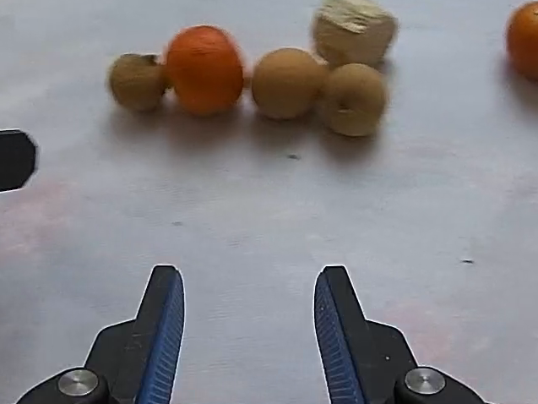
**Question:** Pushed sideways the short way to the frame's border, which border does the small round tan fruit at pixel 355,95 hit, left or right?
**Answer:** right

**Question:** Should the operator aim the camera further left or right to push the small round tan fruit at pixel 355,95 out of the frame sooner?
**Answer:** left

